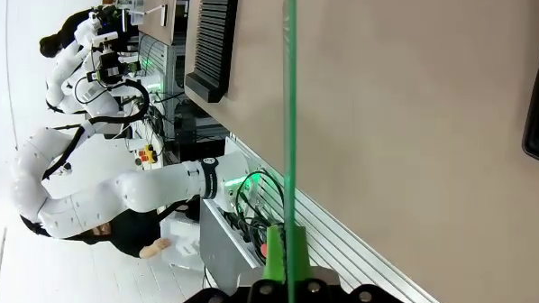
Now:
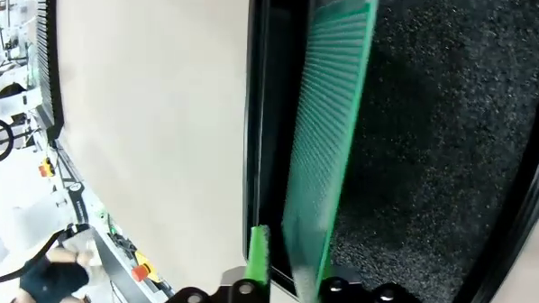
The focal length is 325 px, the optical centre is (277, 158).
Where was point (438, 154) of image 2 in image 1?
out of view
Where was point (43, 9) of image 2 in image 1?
out of view
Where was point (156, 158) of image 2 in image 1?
[400, 93]
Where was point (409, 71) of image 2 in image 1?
out of view
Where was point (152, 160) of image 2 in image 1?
[393, 96]
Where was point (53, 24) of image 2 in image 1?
out of view
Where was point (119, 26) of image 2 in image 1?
out of view
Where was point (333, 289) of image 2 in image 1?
on the gripper
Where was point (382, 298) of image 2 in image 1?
on the gripper
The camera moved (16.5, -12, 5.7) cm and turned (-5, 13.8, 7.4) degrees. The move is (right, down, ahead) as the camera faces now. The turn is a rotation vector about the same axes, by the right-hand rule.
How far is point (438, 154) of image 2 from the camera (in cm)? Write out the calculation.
Match in image 1: out of view, so can't triangulate
Estimated depth ≈ 12.0 cm
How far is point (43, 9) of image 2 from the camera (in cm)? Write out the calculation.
Match in image 1: out of view, so can't triangulate
Estimated depth ≈ 49.7 cm
